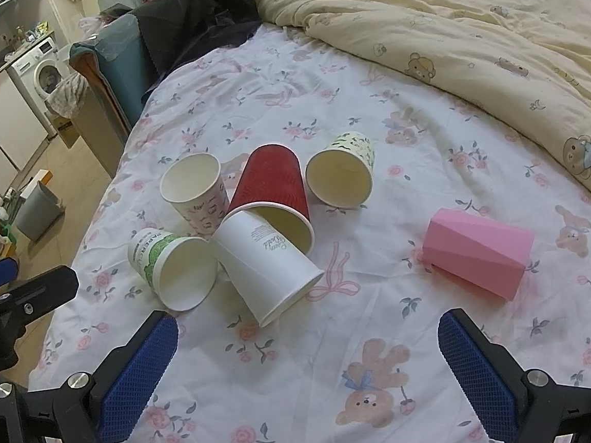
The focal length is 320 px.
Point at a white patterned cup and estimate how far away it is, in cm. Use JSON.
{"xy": [196, 197], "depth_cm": 29.6}
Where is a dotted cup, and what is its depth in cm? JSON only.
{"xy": [342, 177], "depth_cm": 32.0}
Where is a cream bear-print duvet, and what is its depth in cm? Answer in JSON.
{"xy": [552, 51], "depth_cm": 40.2}
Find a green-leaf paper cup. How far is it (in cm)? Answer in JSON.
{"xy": [168, 264], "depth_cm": 26.5}
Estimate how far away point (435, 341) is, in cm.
23.7
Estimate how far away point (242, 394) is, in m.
0.236
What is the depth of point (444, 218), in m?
0.263
